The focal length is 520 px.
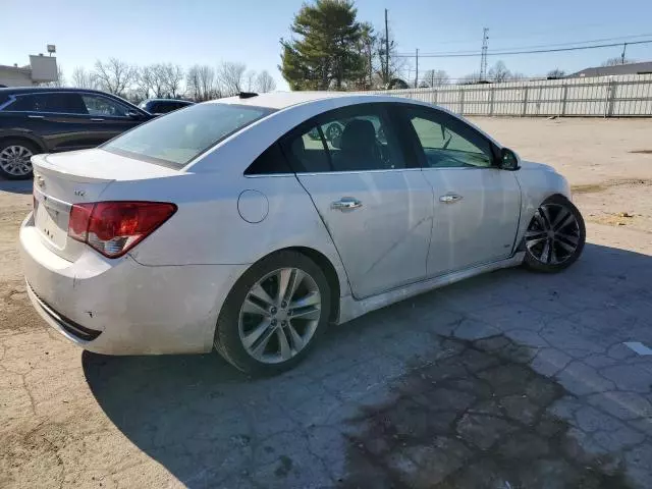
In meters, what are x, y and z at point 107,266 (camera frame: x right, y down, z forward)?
(-1.01, 0.10, 2.42)

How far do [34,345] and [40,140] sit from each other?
24.0ft

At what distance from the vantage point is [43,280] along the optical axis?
269cm

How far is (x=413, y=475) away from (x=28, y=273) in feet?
7.49

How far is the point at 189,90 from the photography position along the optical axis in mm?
72688

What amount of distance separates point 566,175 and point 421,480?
9.75m

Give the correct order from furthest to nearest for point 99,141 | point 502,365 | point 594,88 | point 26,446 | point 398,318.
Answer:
point 594,88 → point 99,141 → point 398,318 → point 502,365 → point 26,446

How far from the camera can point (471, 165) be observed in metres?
3.97

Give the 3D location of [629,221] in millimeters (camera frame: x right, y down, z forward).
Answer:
(3848, -291, 6648)

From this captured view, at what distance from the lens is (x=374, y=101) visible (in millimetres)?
3545

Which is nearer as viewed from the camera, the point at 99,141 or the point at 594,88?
the point at 99,141

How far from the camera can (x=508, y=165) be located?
13.7 ft

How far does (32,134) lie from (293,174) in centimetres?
831

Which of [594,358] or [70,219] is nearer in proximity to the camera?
[70,219]

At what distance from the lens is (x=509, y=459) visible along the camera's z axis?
2.34 meters

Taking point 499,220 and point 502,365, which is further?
point 499,220

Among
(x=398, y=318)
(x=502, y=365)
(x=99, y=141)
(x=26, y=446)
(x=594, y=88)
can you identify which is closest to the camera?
(x=26, y=446)

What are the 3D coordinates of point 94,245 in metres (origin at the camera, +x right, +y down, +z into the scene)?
(-1.09, 0.00, 2.47)

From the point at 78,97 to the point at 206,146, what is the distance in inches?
325

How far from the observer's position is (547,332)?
3533 mm

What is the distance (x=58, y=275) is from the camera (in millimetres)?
2574

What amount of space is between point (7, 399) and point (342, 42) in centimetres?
5663

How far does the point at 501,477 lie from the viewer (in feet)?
7.34
